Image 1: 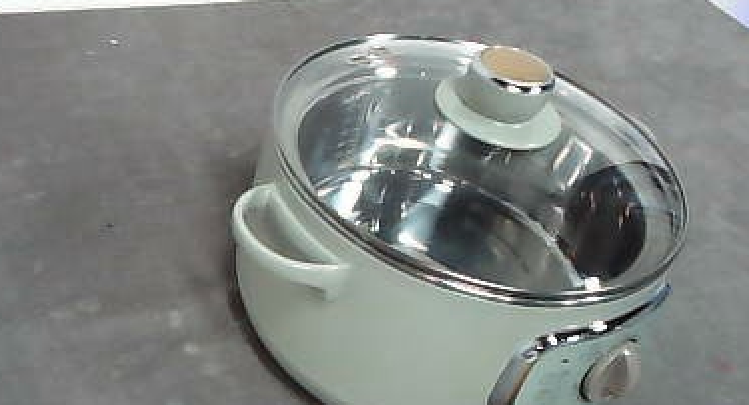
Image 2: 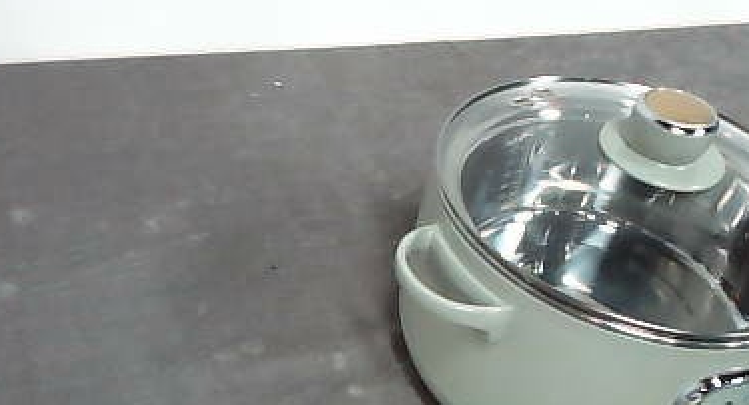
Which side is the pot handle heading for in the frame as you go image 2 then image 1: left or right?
left
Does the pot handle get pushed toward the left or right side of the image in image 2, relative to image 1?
right
